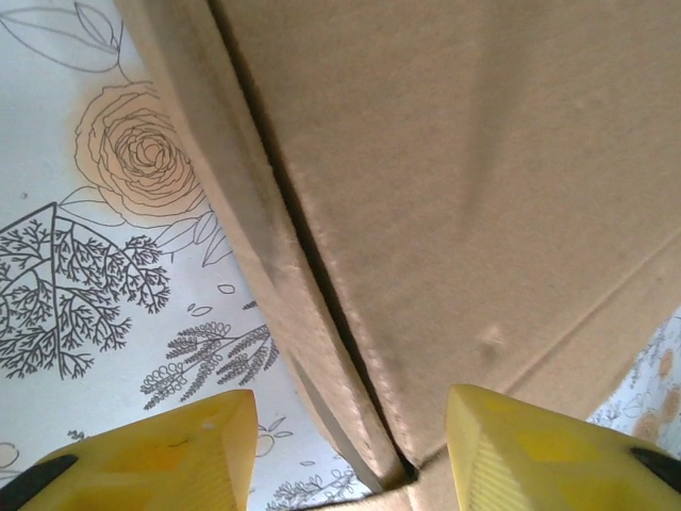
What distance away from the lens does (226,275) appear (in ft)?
0.438

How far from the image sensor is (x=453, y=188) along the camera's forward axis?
11.1 centimetres

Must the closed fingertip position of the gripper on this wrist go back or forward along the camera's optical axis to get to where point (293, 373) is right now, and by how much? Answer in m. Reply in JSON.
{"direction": "forward", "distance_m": 0.049}

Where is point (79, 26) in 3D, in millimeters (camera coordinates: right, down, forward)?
(-69, -60, 108)

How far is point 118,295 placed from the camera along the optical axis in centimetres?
11.9

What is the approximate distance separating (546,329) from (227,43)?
121mm

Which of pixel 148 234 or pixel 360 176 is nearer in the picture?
pixel 360 176

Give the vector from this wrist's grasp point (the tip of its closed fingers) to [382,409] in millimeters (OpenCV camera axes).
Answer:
(8, 3, 7)

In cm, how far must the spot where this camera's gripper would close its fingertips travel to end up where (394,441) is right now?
1.8

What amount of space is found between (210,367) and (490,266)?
9.3 centimetres

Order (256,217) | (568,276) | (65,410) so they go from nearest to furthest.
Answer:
(256,217) → (65,410) → (568,276)

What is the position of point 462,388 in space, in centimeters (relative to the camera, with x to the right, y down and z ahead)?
(2.5, 2.8, 8.7)

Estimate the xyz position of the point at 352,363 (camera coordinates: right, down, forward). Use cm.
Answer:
(0.2, 2.6, 9.9)

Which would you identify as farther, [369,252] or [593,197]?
[593,197]

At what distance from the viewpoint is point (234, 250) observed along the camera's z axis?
132 millimetres

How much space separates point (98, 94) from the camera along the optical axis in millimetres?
111

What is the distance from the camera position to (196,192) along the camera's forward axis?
126 millimetres

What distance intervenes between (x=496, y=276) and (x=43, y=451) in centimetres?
13.6

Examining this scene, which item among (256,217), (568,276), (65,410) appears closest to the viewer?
(256,217)

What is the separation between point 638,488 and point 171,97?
126 mm

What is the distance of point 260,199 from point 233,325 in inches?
2.45

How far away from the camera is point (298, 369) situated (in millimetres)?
134

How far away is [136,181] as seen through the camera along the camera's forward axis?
0.118 m

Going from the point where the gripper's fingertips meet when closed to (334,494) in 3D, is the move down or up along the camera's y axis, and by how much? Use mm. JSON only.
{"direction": "down", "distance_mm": 60}

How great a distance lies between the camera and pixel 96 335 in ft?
0.383

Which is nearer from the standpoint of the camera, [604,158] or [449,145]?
[449,145]

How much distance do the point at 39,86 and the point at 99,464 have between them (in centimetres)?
9.5
